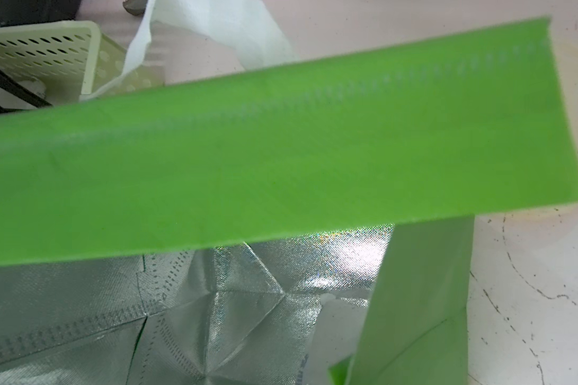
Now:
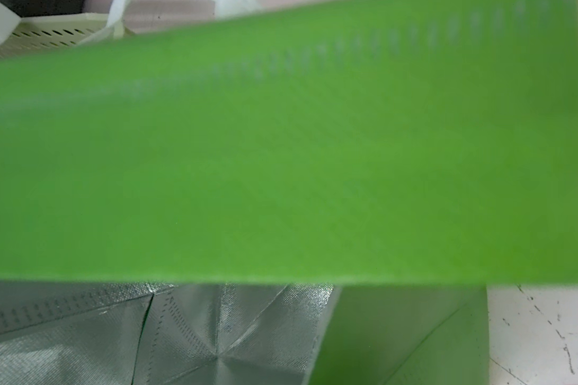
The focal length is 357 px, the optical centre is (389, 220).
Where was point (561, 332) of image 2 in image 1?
[535, 350]
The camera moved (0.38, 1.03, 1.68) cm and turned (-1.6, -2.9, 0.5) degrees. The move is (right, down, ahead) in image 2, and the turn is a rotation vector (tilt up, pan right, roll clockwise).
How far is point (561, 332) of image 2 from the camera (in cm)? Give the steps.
Same point in image 1: (535, 350)
Lens distortion: small, but non-square pixels can throw off triangulation
Estimated depth ≈ 25.8 cm
